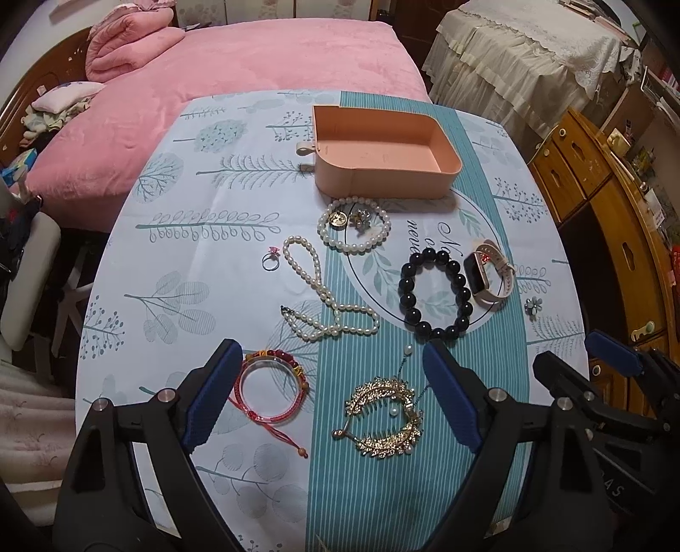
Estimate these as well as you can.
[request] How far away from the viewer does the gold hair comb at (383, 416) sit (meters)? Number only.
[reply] 0.197
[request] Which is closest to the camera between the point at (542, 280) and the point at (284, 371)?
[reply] point at (284, 371)
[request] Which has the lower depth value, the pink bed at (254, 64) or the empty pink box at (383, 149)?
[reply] empty pink box
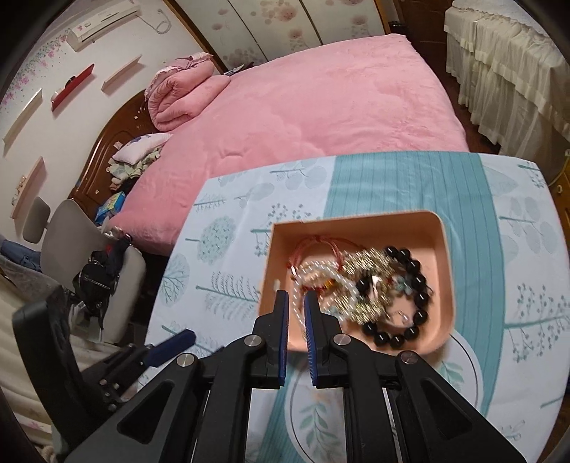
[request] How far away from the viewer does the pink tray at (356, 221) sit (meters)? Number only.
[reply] 0.211
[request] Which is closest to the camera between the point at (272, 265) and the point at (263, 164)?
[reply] point at (272, 265)
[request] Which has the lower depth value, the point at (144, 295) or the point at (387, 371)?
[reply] point at (387, 371)
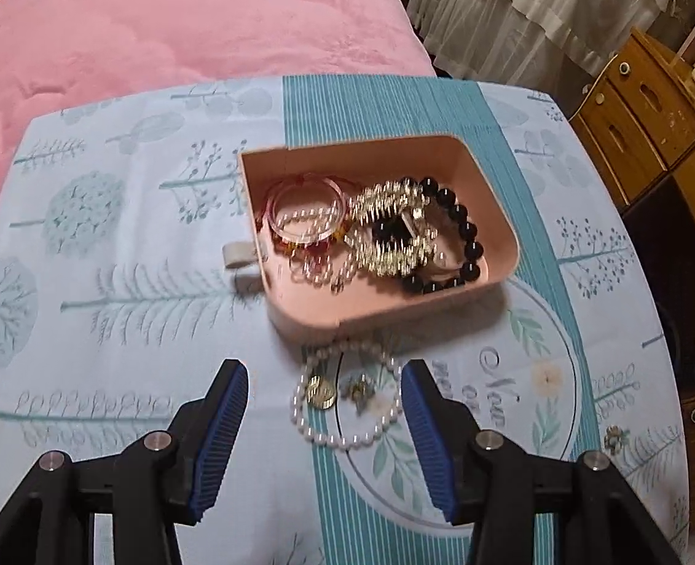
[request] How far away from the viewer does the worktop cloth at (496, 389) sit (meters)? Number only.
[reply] 0.253
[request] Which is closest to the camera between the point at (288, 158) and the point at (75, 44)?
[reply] point at (288, 158)
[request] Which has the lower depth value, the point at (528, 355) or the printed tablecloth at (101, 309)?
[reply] printed tablecloth at (101, 309)
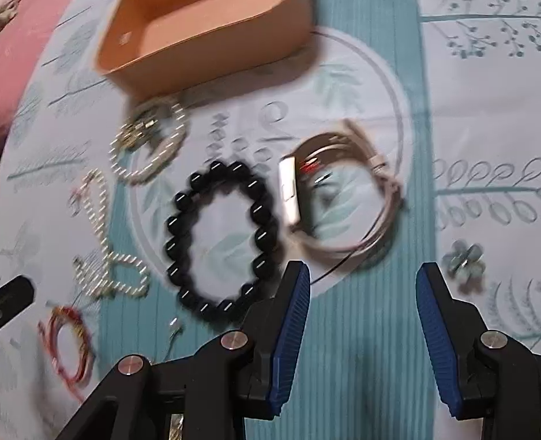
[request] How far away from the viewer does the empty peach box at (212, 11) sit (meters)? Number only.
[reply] 0.278
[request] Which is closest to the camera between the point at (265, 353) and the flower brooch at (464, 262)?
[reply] point at (265, 353)
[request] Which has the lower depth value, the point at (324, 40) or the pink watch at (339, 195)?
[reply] pink watch at (339, 195)
